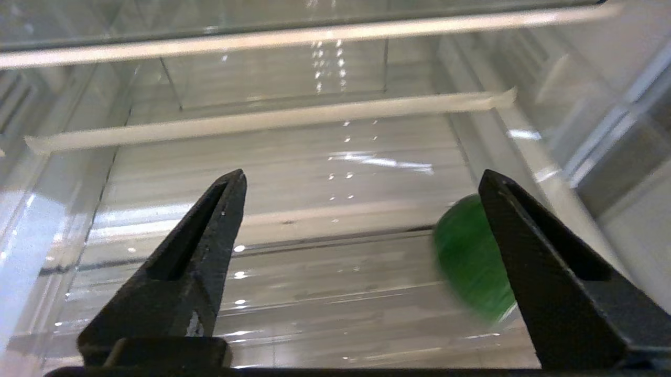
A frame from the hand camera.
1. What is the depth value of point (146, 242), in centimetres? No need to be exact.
approximately 34 centimetres
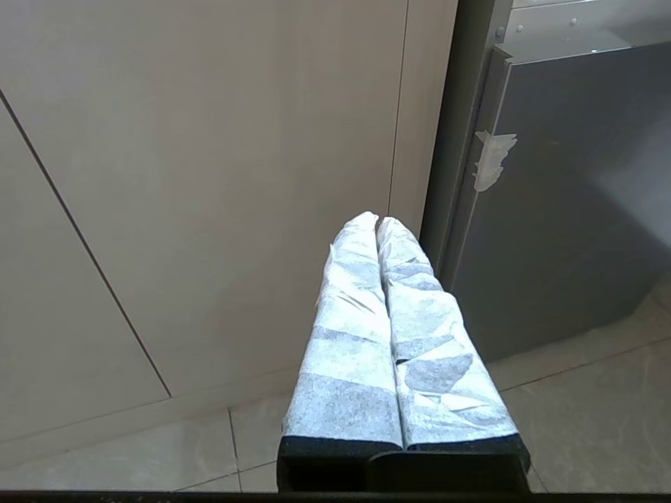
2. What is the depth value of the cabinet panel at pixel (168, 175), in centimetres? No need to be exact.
approximately 57 centimetres
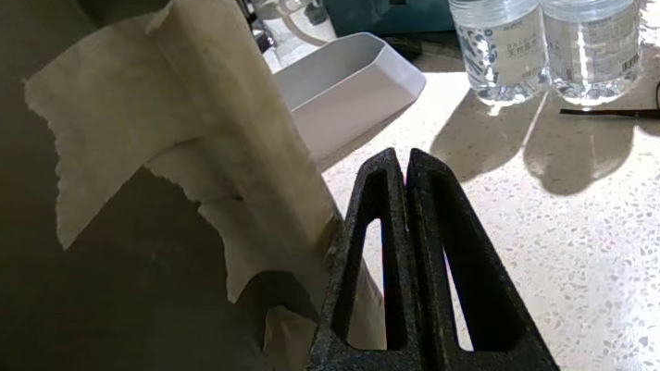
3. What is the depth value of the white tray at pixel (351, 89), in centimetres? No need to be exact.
approximately 55 centimetres
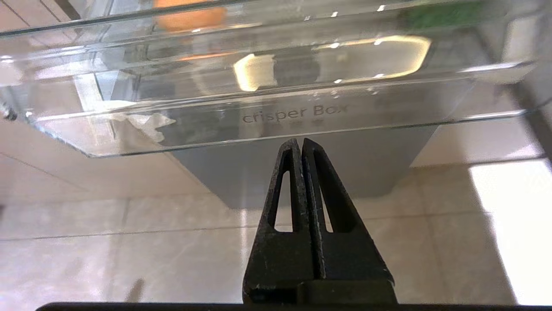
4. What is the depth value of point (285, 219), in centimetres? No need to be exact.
approximately 106 centimetres
